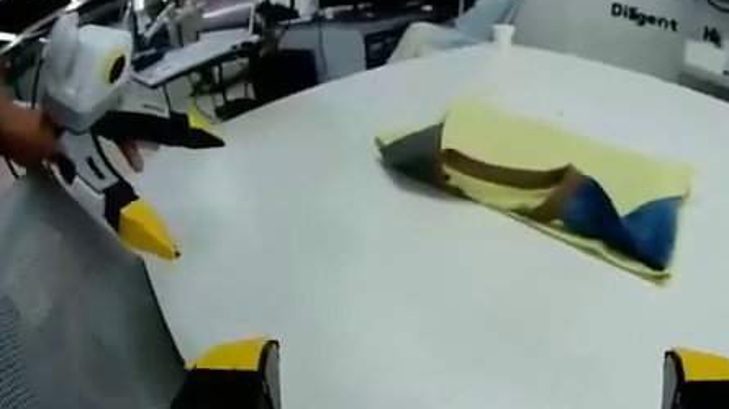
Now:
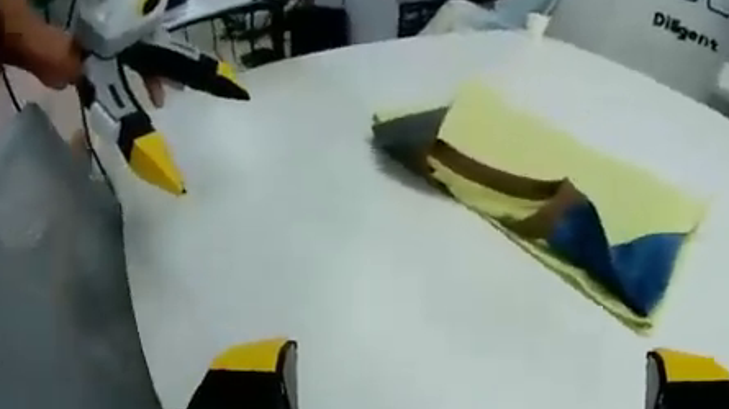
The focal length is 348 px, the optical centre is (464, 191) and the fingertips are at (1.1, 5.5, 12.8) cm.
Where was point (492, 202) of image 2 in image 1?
[506, 196]
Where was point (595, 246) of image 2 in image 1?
[607, 218]
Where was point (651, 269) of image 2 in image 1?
[660, 229]
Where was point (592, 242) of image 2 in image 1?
[604, 216]
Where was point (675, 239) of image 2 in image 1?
[674, 202]
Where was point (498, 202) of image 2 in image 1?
[512, 195]
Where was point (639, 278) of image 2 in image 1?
[651, 239]
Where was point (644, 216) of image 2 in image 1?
[644, 186]
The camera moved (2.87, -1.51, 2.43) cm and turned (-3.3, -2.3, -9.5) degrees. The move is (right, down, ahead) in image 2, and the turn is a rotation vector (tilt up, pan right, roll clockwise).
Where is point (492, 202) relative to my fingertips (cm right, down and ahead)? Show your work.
Match in image 1: (506, 196)
Lens distortion: small
With the camera's turn undone = (506, 196) rotated by (3.3, 2.3, 9.5) degrees = (520, 184)
Parallax in x = 520 - 492 = 28 px
Pixels from centre = 520 - 464 = 56 px
Depth = (focal length · move right - pixels from centre · move ahead) / parallax = (348 · 2.87 - 56 · 2.43) / 28 = (998.76 - 136.08) / 28 = 862.68 / 28 = 30.8 cm
Right of the camera = (x - centre x) · depth / focal length = (492 - 464) · 30.8 / 348 = 2.5 cm
Down from the camera = (y - centre y) · depth / focal length = (202 - 191) · 30.8 / 348 = 1.0 cm
Offset = (right, down, depth) - fingertips = (2.5, 1.0, 30.8) - (1.1, 5.5, 12.8) = (1.4, -4.5, 18.0) cm
Between the fingers? no
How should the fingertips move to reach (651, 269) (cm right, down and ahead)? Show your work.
Match in image 1: (660, 229)
Lens distortion: significant, but it mostly cancels in the depth
With the camera's turn undone = (660, 229) rotated by (3.3, 2.3, 9.5) degrees = (670, 243)
Parallax in y = 243 - 269 = -26 px
Pixels from centre = 243 - 191 = 52 px
Depth = (focal length · move down - pixels from centre · move ahead) / parallax = (348 · (-1.51) - 52 · 2.43) / (-26) = (-525.48 - 126.36) / (-26) = -651.84 / (-26) = 25.1 cm
Right of the camera ≈ 15.3 cm
Down from the camera ≈ 6.4 cm
Offset = (right, down, depth) - fingertips = (15.3, 6.4, 25.1) - (1.1, 5.5, 12.8) = (14.2, 0.9, 12.3) cm
Between the fingers? no
